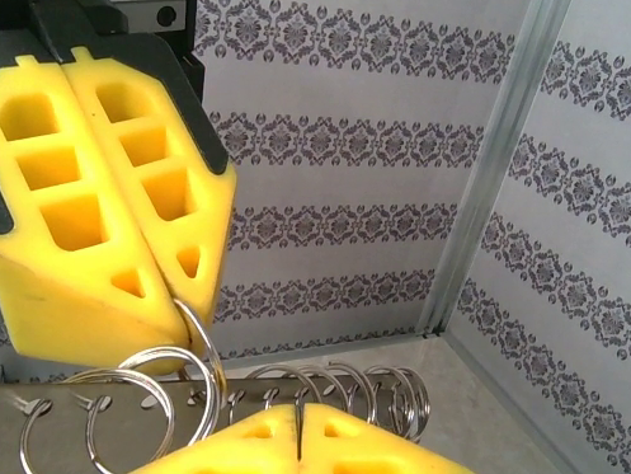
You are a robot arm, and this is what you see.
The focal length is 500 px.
**depth of the point at (627, 88)**
63.2 cm

**depth of the point at (0, 159)**
8.6 cm

**depth of the point at (436, 69)**
70.4 cm

**depth of the point at (582, 178)**
69.5 cm

**depth of the point at (443, 299)**
94.2 cm

**depth of the point at (201, 263)**
9.5 cm

**How far into the scene is the point at (257, 89), counting from the camera?**
61.9 cm

